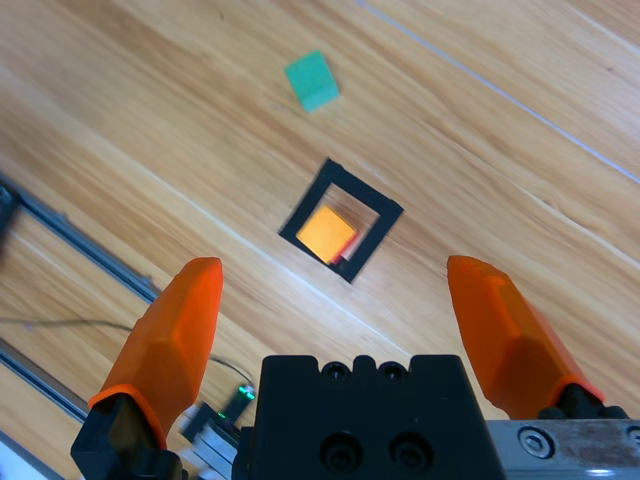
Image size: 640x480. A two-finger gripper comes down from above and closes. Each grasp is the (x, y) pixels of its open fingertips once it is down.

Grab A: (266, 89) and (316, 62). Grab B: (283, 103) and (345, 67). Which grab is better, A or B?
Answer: B

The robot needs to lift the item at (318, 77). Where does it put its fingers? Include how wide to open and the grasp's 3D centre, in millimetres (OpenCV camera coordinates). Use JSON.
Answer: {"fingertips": [[289, 100], [340, 72]], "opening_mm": 61, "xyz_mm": [-6, -172, 416]}

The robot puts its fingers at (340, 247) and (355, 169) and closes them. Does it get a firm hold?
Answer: No

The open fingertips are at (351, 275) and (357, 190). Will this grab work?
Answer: No

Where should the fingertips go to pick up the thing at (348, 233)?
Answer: [[306, 212], [353, 253]]

